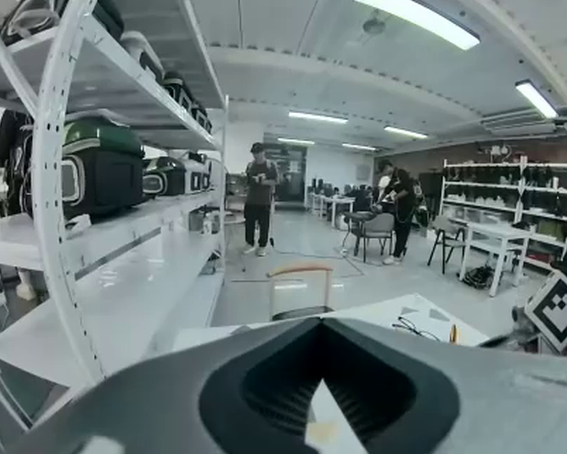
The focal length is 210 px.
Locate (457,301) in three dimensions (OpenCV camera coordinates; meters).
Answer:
(1.827, 0.839, 1.782)

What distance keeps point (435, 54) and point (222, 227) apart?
126.67 inches

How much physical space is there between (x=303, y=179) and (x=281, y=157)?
779 mm

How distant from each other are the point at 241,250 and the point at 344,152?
3.192 meters

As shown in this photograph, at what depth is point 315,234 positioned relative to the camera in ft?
14.433

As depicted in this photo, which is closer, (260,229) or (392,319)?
(392,319)

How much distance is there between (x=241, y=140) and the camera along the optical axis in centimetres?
499.9

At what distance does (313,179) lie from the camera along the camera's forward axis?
16.053ft

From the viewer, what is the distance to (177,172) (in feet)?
4.000

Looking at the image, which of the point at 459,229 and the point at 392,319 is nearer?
the point at 392,319

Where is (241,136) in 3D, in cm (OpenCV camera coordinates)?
(-106.0, -221.2, 496.9)

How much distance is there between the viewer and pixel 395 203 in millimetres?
2736

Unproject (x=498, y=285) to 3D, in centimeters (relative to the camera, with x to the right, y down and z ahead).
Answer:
(274.0, 83.2, 191.2)

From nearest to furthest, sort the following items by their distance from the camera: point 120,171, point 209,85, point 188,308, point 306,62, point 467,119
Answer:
1. point 120,171
2. point 209,85
3. point 188,308
4. point 306,62
5. point 467,119

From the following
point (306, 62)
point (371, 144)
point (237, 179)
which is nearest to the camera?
point (306, 62)

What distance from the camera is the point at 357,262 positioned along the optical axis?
294.0 cm

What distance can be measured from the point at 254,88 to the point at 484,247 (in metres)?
4.428

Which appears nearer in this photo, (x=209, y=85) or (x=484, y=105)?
(x=209, y=85)

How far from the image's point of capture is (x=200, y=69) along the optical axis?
1.110 meters

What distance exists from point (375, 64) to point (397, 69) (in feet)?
1.106

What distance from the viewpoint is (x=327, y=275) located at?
3.974ft

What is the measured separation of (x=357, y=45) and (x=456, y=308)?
10.462 ft

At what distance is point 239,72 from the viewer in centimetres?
293.5
